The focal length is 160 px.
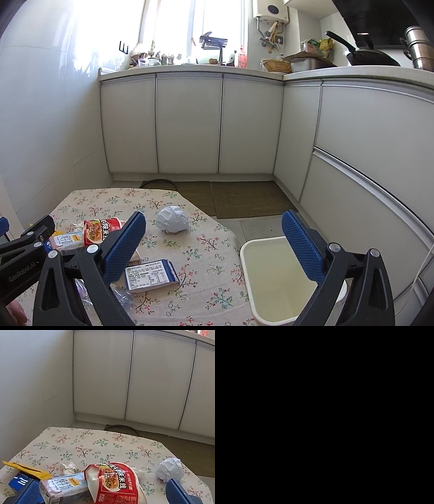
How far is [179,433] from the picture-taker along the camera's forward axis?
1077 millimetres

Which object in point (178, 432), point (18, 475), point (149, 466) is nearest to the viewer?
point (18, 475)

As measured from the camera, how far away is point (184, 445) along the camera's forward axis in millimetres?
1010

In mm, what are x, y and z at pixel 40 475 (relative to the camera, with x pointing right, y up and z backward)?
(-158, -133, -319)

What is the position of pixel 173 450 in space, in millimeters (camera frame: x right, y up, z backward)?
(440, -212, -957)

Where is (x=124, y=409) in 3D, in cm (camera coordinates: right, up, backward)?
(12.2, 5.6, -109.4)

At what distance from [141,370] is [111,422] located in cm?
45.5

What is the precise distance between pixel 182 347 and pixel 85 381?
27.38 inches

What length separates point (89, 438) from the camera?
531mm

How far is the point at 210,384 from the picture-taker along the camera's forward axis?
0.864 m

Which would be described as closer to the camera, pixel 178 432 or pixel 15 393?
pixel 15 393

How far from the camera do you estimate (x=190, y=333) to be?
76.3 centimetres

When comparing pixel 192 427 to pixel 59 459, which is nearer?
pixel 59 459

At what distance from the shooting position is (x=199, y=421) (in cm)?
98.1

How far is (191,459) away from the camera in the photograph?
88.0 centimetres

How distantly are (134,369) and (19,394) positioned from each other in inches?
27.23

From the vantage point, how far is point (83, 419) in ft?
4.050

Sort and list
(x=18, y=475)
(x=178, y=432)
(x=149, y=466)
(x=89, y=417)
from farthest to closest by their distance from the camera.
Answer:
(x=89, y=417) > (x=178, y=432) > (x=149, y=466) > (x=18, y=475)

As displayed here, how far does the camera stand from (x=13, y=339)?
0.485 meters

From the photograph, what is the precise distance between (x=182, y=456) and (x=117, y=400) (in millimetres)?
581

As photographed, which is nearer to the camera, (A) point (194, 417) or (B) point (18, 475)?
(B) point (18, 475)

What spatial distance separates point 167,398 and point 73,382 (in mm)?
664

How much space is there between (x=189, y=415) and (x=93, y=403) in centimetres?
69.2
